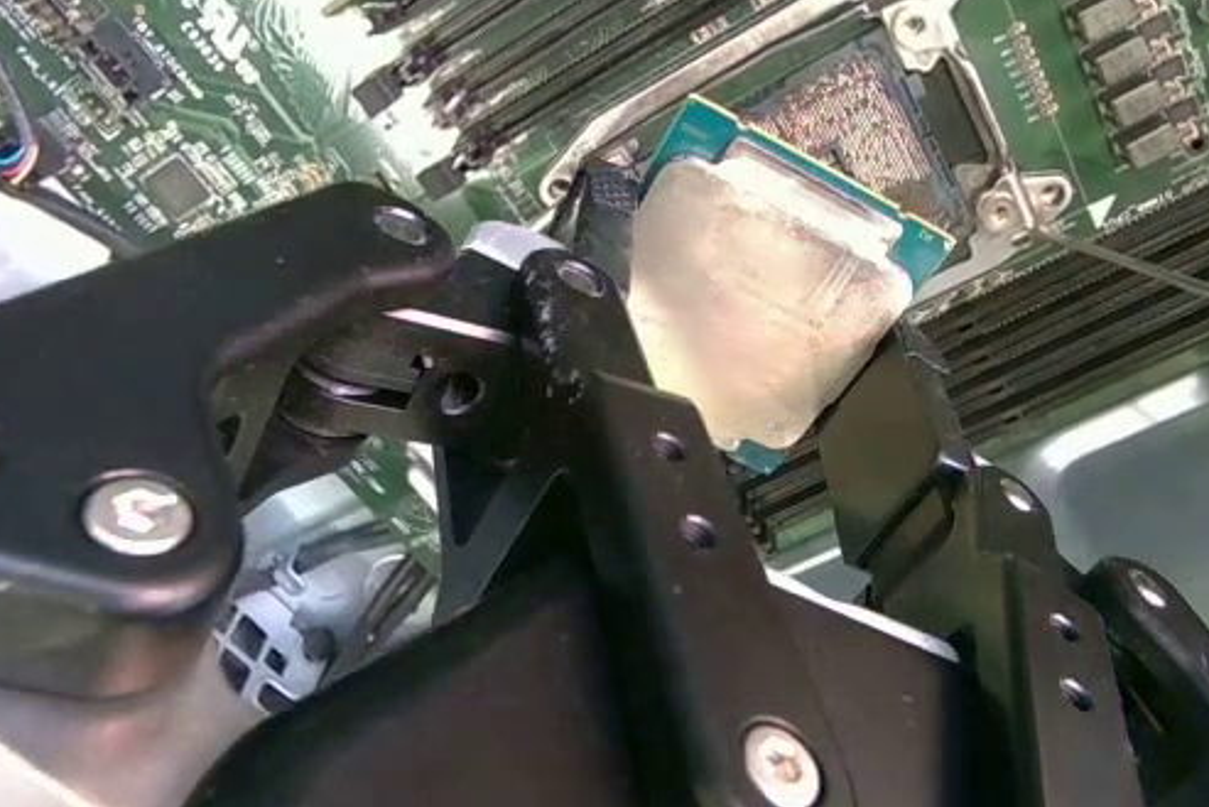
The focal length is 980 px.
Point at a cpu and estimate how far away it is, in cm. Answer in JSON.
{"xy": [766, 283], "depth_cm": 14.1}
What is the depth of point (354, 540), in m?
0.29
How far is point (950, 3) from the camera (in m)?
0.19
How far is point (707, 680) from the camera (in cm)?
6.5
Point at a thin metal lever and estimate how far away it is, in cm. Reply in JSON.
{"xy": [1202, 290], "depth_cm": 22.4}
